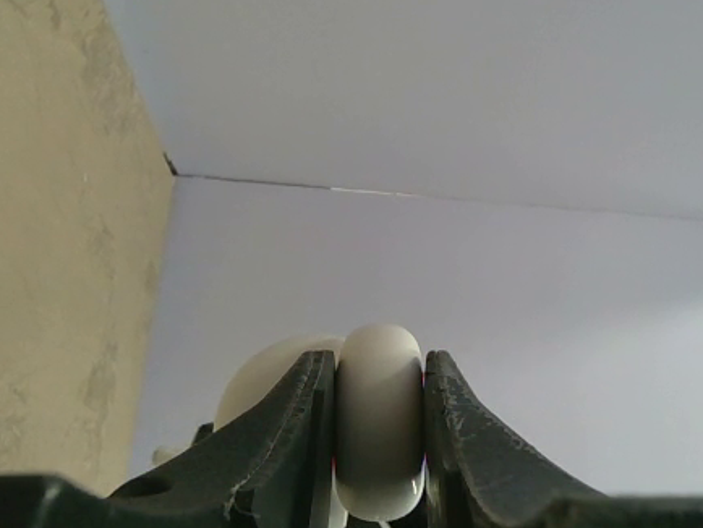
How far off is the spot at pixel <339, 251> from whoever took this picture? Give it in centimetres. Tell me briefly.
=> The spot at pixel <339, 251> has a depth from the camera of 90.0 centimetres.
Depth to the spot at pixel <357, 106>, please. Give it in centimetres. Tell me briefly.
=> From where the picture was taken, the spot at pixel <357, 106> is about 73.2 centimetres away.
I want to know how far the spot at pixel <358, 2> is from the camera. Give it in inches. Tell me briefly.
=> From where the picture was taken, the spot at pixel <358, 2> is about 22.7 inches away.
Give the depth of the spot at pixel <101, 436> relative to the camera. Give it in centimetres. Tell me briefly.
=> The spot at pixel <101, 436> is at a depth of 65.0 centimetres.
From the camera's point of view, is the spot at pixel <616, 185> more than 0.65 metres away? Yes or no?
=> yes
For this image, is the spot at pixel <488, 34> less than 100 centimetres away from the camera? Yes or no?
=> yes
